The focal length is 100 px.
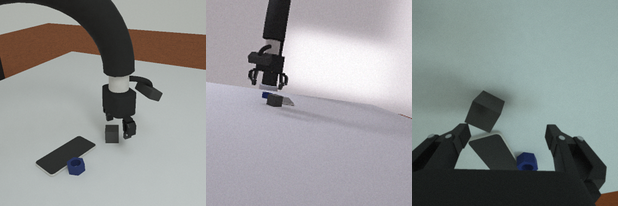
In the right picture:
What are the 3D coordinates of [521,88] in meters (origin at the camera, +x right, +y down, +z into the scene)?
(0.010, -0.020, 0.141)

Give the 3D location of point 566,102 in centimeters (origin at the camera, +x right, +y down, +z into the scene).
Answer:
(7.9, 0.0, 14.8)

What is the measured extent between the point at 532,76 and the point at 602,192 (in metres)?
0.381

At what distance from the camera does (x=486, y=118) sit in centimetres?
12.2

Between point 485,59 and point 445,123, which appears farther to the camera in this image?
point 445,123

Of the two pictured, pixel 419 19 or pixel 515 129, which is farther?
pixel 515 129

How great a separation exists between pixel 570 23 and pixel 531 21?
0.139ft

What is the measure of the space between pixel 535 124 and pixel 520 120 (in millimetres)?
27

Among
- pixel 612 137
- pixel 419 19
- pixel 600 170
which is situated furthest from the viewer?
pixel 612 137

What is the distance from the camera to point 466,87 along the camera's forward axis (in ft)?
0.472

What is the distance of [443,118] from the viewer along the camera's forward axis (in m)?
0.173

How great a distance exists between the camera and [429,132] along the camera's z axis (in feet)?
0.626

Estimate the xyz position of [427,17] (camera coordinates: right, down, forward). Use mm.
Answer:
(-98, -96, 108)

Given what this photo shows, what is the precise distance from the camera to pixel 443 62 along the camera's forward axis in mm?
130

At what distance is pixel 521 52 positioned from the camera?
12.0cm

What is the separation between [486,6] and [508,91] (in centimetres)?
9.6

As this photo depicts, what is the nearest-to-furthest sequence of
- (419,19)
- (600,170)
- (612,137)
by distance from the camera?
(600,170) < (419,19) < (612,137)

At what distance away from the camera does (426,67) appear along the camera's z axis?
5.26 inches

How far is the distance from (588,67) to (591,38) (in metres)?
0.031

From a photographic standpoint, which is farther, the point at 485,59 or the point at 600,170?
the point at 485,59

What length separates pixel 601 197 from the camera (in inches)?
63.63

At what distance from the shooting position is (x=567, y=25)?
106 millimetres
